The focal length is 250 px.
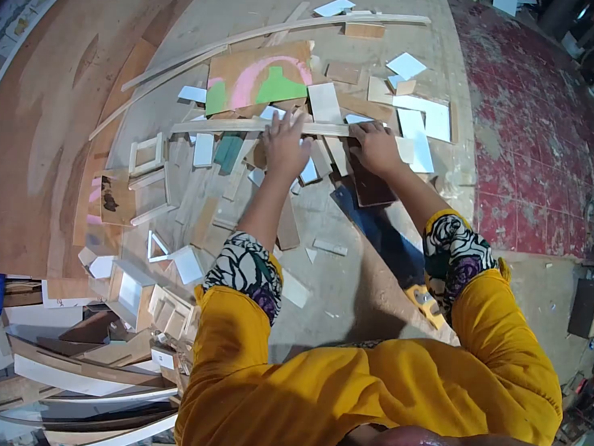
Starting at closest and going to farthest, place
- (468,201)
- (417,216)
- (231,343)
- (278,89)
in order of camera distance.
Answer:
(231,343)
(417,216)
(468,201)
(278,89)

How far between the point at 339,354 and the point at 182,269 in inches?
16.92

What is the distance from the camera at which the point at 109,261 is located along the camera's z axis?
587 mm

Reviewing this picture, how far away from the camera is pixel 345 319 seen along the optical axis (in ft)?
1.723

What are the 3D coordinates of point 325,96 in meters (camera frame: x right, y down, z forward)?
(0.065, -0.312, 0.550)

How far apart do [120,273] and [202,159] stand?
415 mm

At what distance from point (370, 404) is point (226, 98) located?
0.707 meters

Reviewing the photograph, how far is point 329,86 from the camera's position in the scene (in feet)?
1.814

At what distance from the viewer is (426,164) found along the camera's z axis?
0.520 m

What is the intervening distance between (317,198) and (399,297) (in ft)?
0.976

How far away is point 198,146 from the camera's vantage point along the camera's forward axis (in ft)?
1.888

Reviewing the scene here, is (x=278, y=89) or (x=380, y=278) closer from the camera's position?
(x=380, y=278)

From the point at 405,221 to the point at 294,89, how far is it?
43.4 centimetres

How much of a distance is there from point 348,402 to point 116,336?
156.9 cm

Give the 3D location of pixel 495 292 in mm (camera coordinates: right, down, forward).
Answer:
(244, 86, 224)

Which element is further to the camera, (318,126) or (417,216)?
(318,126)

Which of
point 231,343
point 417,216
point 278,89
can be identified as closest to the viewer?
point 231,343

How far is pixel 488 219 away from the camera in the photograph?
104.8 cm

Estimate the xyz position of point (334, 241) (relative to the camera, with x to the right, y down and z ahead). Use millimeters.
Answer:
(82, 40, 542)

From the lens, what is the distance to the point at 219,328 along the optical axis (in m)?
0.270

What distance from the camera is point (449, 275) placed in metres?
0.288

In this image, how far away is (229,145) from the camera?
56.7 cm

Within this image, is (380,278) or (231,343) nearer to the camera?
(231,343)
